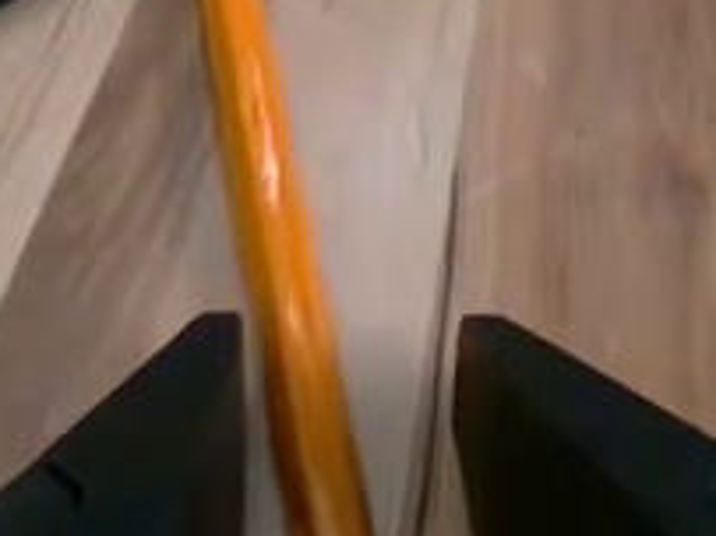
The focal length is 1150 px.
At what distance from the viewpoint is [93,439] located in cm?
7.8

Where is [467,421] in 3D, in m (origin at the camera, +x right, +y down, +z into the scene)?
(0.009, 0.013, 0.103)

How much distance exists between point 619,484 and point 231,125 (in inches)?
2.20

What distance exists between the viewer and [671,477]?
77 millimetres

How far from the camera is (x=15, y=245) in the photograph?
4.42 inches

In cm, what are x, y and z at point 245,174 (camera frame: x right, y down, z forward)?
(-1.2, -1.0, 11.7)

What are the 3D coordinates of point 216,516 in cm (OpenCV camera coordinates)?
(-1.0, 1.7, 8.2)

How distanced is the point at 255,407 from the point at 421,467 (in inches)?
0.60

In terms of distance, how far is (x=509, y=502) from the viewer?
0.306 ft

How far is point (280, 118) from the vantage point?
0.375 feet

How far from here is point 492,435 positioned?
96 mm

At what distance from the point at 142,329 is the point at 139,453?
0.102 ft

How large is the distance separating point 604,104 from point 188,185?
0.143 ft

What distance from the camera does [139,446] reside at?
77 mm

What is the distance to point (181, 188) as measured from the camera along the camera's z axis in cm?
11.5

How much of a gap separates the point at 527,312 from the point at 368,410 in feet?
0.06

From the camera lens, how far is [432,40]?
12.7cm

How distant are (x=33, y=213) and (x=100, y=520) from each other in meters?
0.06
